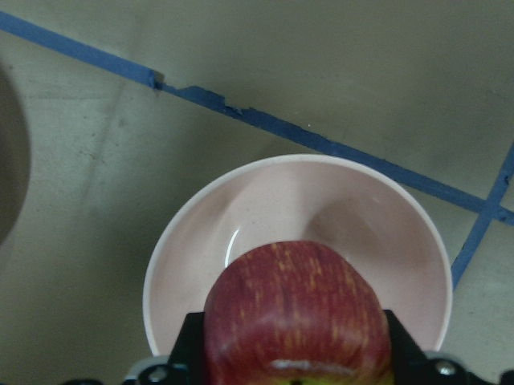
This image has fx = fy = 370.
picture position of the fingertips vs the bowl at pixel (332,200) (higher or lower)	lower
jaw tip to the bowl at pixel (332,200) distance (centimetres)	9
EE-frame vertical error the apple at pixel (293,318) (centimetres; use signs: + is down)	-2
